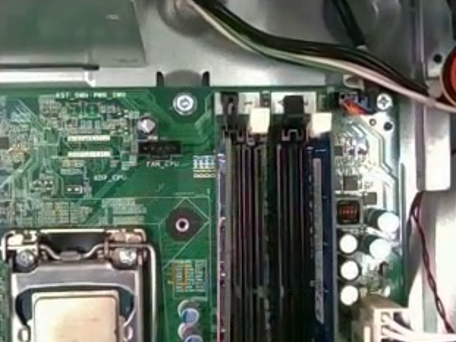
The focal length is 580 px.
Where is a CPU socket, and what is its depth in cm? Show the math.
Location: (78, 298)
Endpoints: (10, 325), (145, 325)
Size in pixels = 145 − 10 = 135 px
Actual size ≈ 4.7 cm
Depth = focal length × actual size / size in pixels = 580 × 4.7 / 135 = 20.2 cm
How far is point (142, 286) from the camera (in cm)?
20.6
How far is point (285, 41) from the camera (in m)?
0.21
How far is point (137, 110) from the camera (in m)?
0.21
